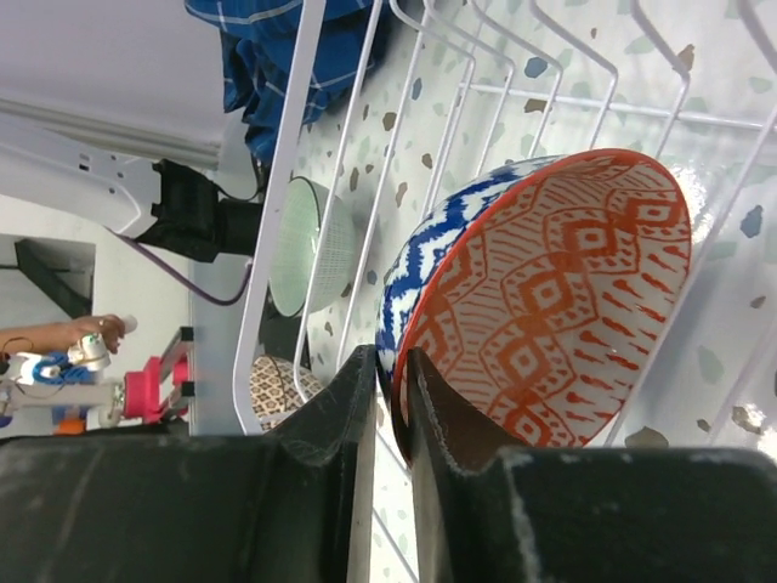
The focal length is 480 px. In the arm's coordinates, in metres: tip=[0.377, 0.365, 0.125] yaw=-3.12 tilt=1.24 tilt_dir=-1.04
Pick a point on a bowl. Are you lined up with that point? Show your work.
Bowl: pixel (536, 286)
Spot straight below the gripper: (493, 354)
Error right in the picture ≈ 0.012 m
Error up in the picture ≈ 0.025 m
Picture right, in the arm's axes = (cos(yaw), sin(yaw)) = (cos(-3.12), sin(-3.12)) = (-1.000, -0.022)
Picture up, in the arm's axes = (-sin(yaw), cos(yaw)) = (0.022, -1.000)
Move = error right × picture right + error up × picture up = 0.012 × (-1.000, -0.022) + 0.025 × (0.022, -1.000) = (-0.011, -0.025) m
Target = tip + move = (0.377, 0.365) + (-0.011, -0.025) = (0.366, 0.340) m
Length of the move = √((-0.011)² + (-0.025)²) = 0.027 m
Lined up (within 0.02 m)? 0.027 ≥ 0.02, so no
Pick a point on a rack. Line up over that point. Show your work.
Rack: pixel (595, 97)
Spot straight below the gripper: (493, 354)
Error right in the picture ≈ 0.002 m
Error up in the picture ≈ 0.120 m
Picture right, in the arm's axes = (cos(yaw), sin(yaw)) = (cos(-3.12), sin(-3.12)) = (-1.000, -0.022)
Picture up, in the arm's axes = (-sin(yaw), cos(yaw)) = (0.022, -1.000)
Move = error right × picture right + error up × picture up = 0.002 × (-1.000, -0.022) + 0.120 × (0.022, -1.000) = (0.001, -0.120) m
Target = tip + move = (0.377, 0.365) + (0.001, -0.120) = (0.378, 0.245) m
Length of the move = √(0.001² + (-0.120)²) = 0.120 m
Already lined up (within 0.02 m)? 0.120 ≥ 0.02, so no
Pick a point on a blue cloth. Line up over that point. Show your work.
Blue cloth: pixel (257, 29)
Spot straight below the gripper: (493, 354)
Error right in the picture ≈ -0.163 m
Error up in the picture ≈ 0.205 m
Picture right, in the arm's axes = (cos(yaw), sin(yaw)) = (cos(-3.12), sin(-3.12)) = (-1.000, -0.022)
Picture up, in the arm's axes = (-sin(yaw), cos(yaw)) = (0.022, -1.000)
Move = error right × picture right + error up × picture up = -0.163 × (-1.000, -0.022) + 0.205 × (0.022, -1.000) = (0.168, -0.201) m
Target = tip + move = (0.377, 0.365) + (0.168, -0.201) = (0.545, 0.164) m
Length of the move = √(0.168² + (-0.201)²) = 0.262 m
Already lined up (within 0.02 m)? 0.262 ≥ 0.02, so no
